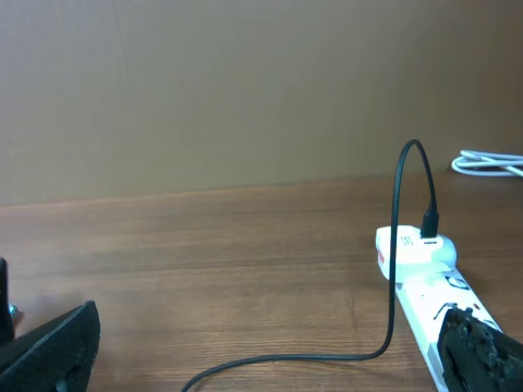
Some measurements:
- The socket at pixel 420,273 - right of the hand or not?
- Yes
